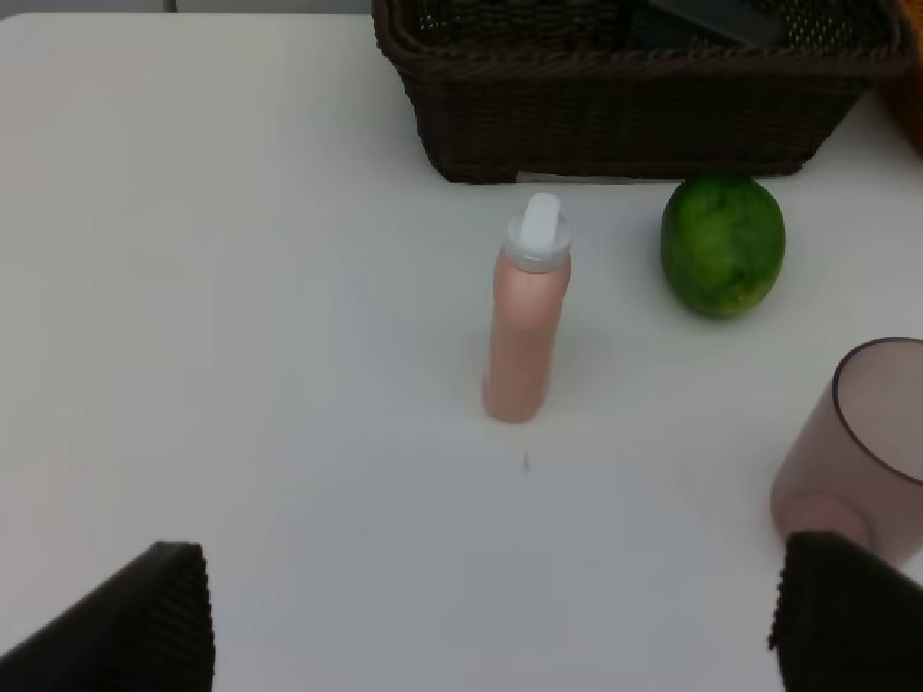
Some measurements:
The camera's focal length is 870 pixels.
the pink bottle at 522,332 sideways correction - 2.1 cm right
